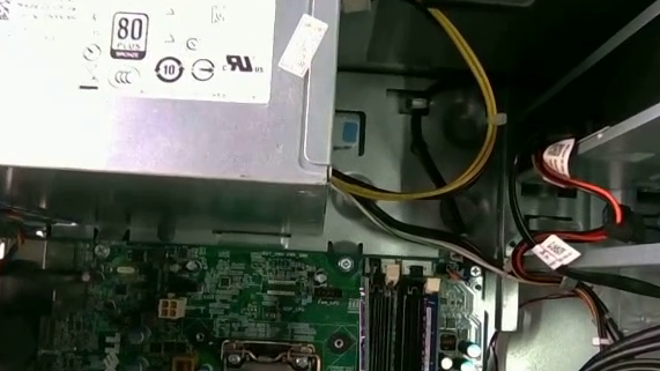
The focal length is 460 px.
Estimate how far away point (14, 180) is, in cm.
12.7
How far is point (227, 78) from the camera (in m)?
0.113
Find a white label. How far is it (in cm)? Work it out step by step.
Position in the image: (309, 35)
Endpoints: (290, 72), (317, 18)
Size in the image = sqrt((317 - 290)^2 + (72 - 18)^2) = 60 px
Actual size: about 1.6 cm
Distance from the camera = focal length * actual size / size in the image = 460 * 1.6 / 60 = 12.3 cm
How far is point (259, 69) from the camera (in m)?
0.113
